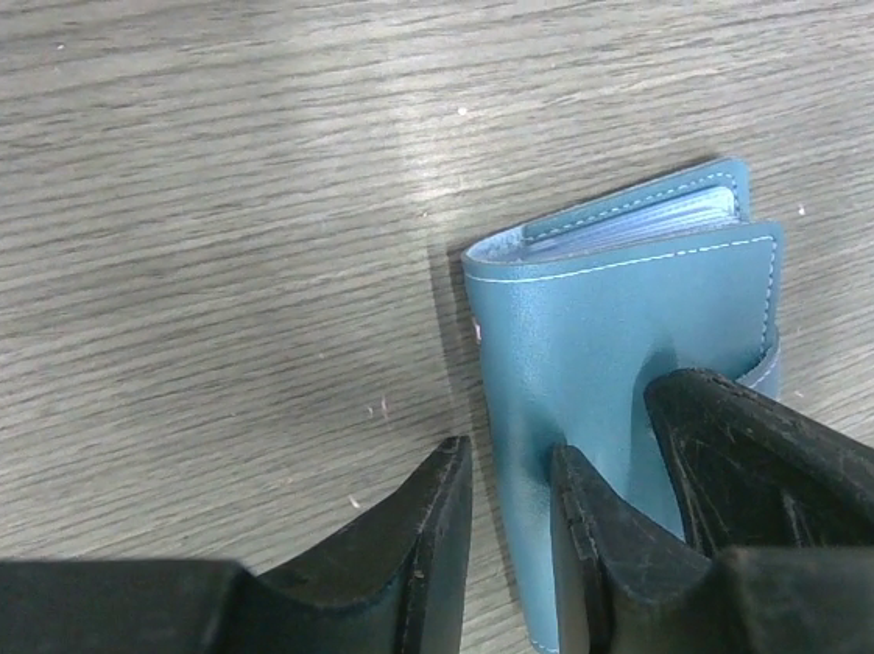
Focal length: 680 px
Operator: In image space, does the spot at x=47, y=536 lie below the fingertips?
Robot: Yes.
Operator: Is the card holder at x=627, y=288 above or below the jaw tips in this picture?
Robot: Above.
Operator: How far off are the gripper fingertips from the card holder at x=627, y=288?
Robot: ~4.5 centimetres.
